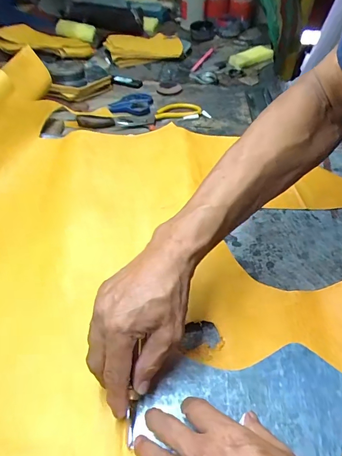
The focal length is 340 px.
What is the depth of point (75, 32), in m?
0.907
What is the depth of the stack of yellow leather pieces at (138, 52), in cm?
92.6
